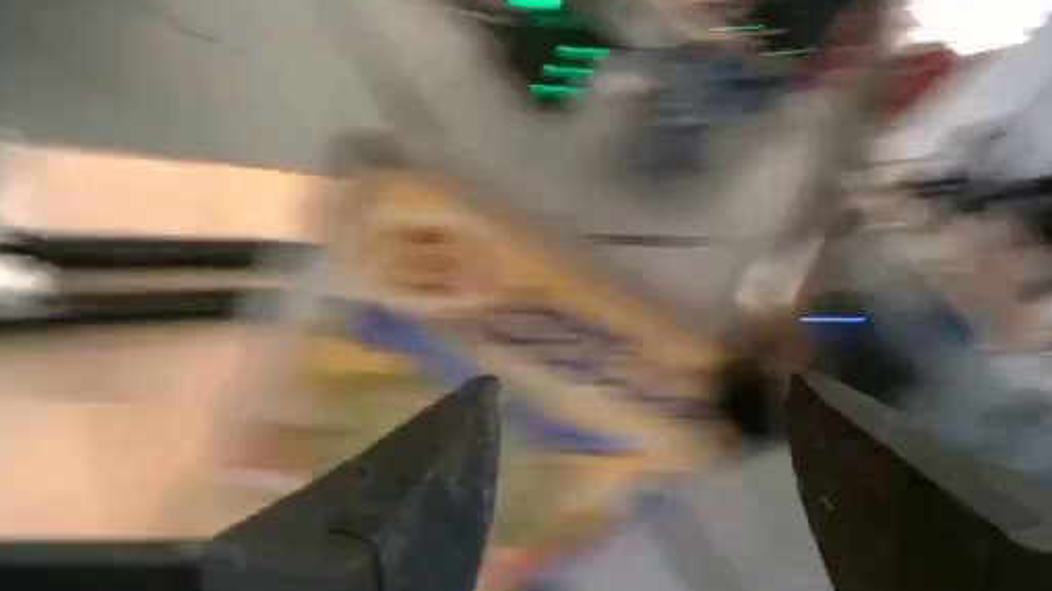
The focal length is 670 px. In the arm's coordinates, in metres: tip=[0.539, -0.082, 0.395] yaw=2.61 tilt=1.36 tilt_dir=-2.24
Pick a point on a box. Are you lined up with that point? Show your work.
Box: at (515, 360)
Going straight down, the gripper lands: below the picture
Offset right in the picture ~ 0.039 m
Offset up in the picture ~ 0.166 m
Picture right, in the arm's axes = (cos(yaw), sin(yaw)) = (cos(2.61), sin(2.61)) = (-0.862, 0.507)
Picture up, in the arm's axes = (-sin(yaw), cos(yaw)) = (-0.507, -0.862)
Move = offset right * picture right + offset up * picture up = 0.039 * (-0.862, 0.507) + 0.166 * (-0.507, -0.862) = (-0.118, -0.123) m
New position = tip + move = (0.539, -0.082) + (-0.118, -0.123) = (0.421, -0.205) m
Distance to move = sqrt((-0.118)**2 + (-0.123)**2) = 0.170 m
Lined up (within 0.02 m)? 0.170 >= 0.02, so no
